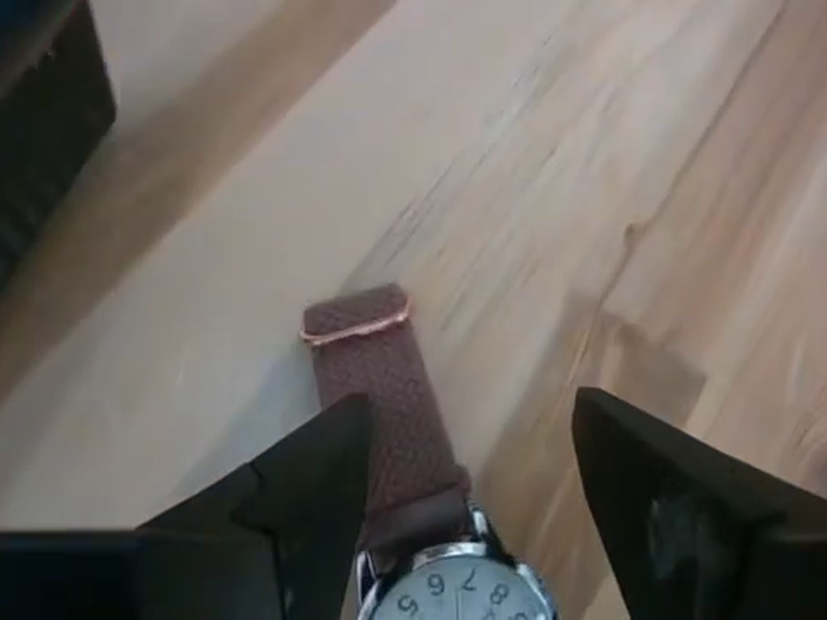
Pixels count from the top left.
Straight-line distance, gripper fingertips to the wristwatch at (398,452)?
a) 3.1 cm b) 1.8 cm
b) 1.8 cm
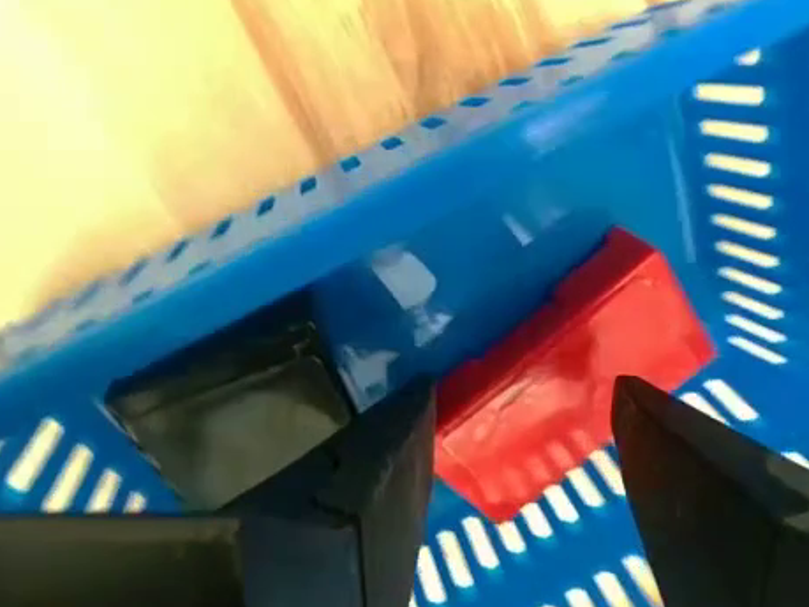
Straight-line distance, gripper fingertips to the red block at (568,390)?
1.4 cm
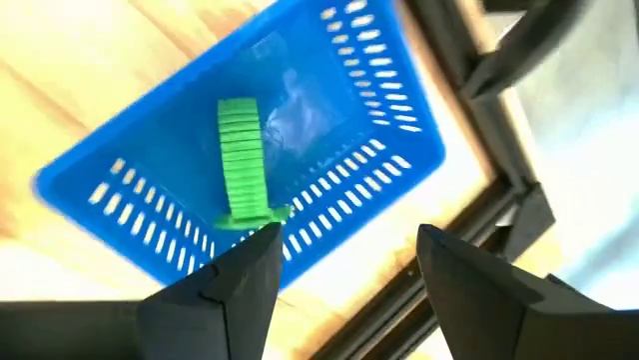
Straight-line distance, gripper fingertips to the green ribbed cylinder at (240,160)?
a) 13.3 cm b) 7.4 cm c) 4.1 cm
b) 7.4 cm
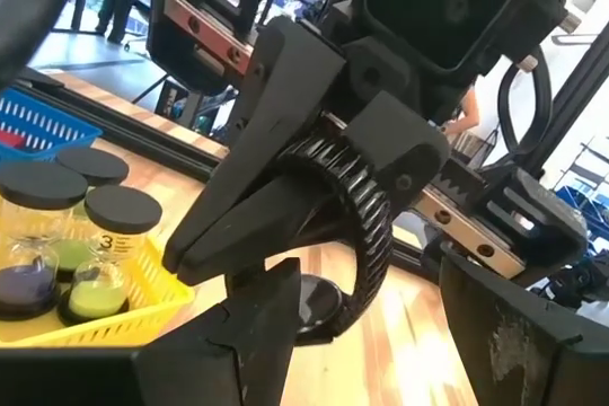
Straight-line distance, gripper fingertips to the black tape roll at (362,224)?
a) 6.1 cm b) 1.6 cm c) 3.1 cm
b) 1.6 cm
